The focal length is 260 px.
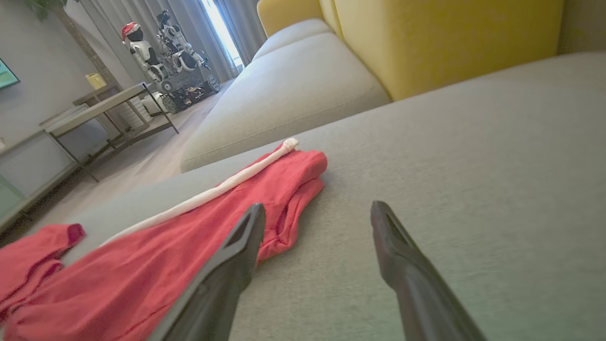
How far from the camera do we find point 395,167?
0.834 feet

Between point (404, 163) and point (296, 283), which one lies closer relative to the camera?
point (296, 283)

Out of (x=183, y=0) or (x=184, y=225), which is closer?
(x=184, y=225)

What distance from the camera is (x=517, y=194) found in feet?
0.595

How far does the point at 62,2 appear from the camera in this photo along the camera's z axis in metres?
2.661

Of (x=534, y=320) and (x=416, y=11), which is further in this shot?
(x=416, y=11)

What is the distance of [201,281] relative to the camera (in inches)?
2.79

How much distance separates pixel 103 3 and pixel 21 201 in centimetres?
265.9

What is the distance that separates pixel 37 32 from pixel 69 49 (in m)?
0.312

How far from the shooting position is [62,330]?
184mm

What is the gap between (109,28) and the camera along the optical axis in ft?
10.973

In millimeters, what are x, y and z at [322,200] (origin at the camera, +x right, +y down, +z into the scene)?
(19, 29, 252)

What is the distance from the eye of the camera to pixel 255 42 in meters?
3.507

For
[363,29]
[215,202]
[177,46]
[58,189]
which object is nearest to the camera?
[215,202]

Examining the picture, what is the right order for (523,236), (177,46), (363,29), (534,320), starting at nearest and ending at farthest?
(534,320)
(523,236)
(363,29)
(177,46)

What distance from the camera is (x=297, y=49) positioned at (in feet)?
3.948

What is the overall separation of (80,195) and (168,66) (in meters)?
1.986

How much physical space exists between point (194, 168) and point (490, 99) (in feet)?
2.018

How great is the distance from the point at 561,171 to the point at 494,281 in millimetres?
112

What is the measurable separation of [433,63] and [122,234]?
556mm

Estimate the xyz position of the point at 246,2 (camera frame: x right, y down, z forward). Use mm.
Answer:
(-678, -2007, 3294)

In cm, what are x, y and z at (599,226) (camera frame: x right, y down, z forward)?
(18.2, 3.3, 14.3)

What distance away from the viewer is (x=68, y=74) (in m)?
2.801
